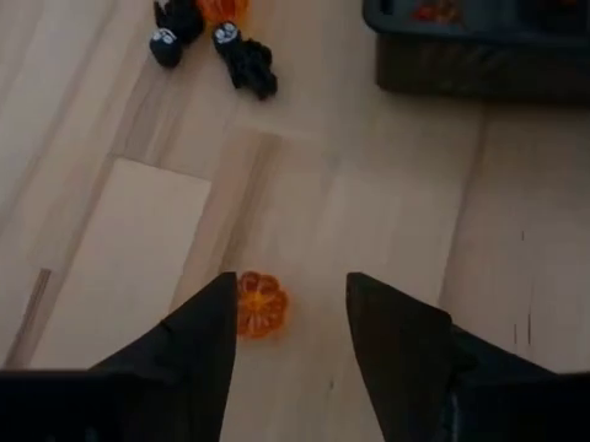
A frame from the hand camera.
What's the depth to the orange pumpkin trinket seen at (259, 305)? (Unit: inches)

Maybe 5.5 inches.

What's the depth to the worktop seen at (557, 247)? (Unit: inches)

Maybe 5.9 inches.

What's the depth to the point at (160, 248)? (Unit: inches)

Maybe 5.9 inches.

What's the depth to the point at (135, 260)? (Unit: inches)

Maybe 5.9 inches.

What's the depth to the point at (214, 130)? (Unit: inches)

Maybe 6.3 inches.

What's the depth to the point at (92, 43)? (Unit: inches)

Maybe 6.7 inches.

